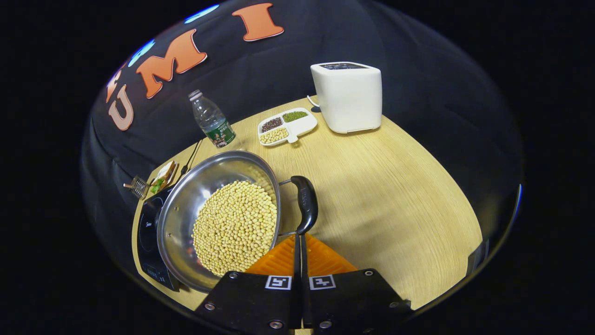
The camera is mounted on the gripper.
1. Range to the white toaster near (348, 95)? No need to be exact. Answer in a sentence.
The camera sees the white toaster near (348, 95) at a depth of 0.22 m.
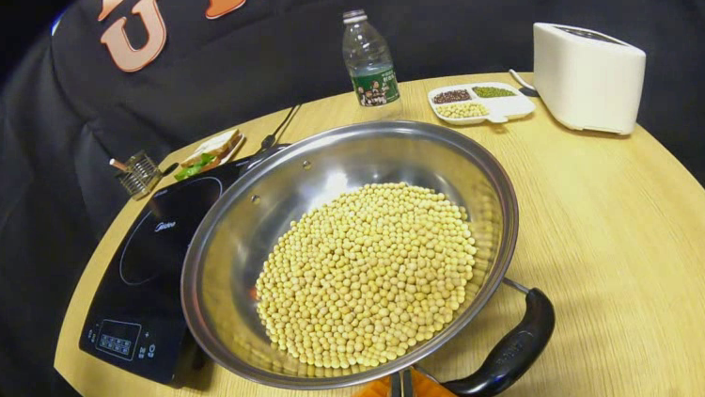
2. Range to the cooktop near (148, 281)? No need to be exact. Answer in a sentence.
The camera sees the cooktop near (148, 281) at a depth of 0.26 m.
